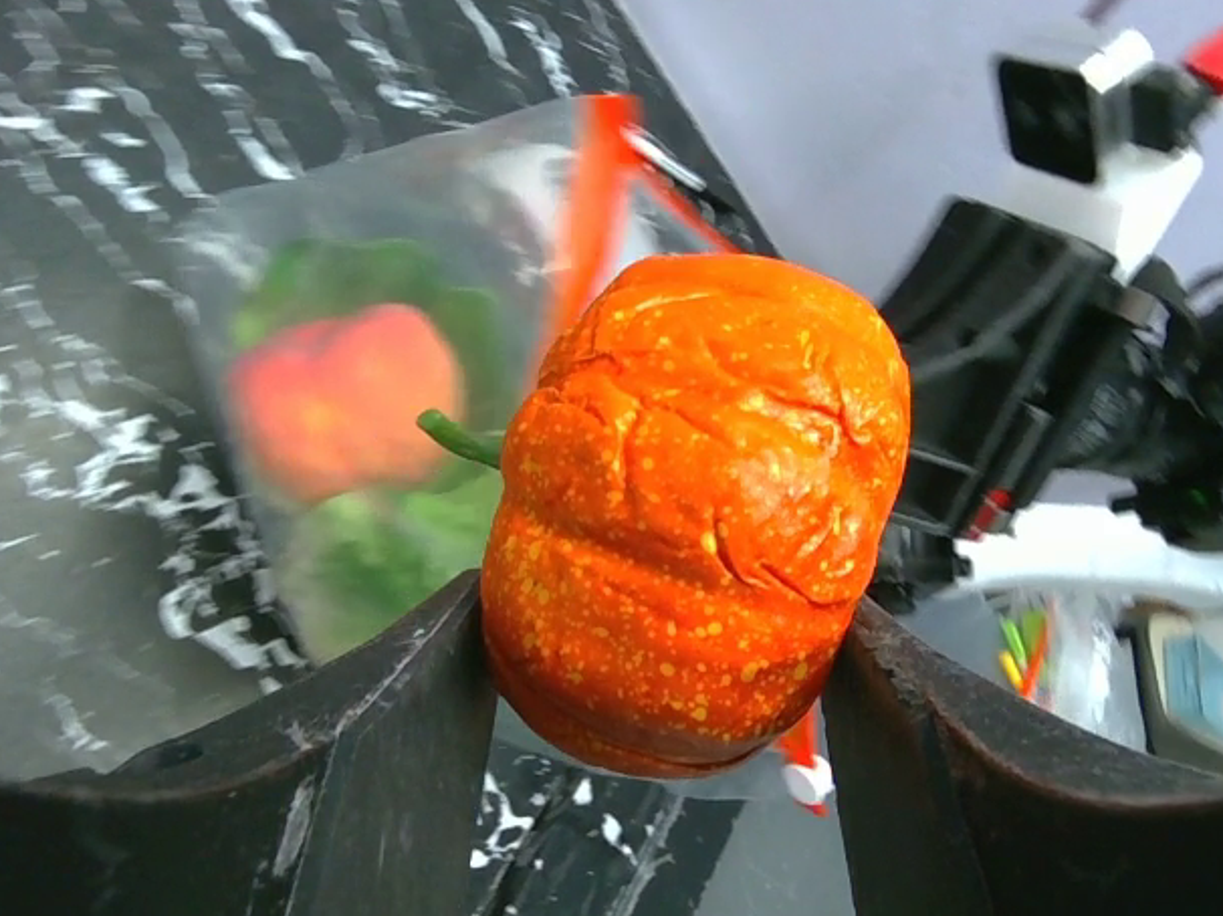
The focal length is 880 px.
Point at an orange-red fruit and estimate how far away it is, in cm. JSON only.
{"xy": [334, 398], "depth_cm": 28.6}
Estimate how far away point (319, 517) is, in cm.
29.9
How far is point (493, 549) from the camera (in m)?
0.12
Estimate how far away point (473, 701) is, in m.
0.12
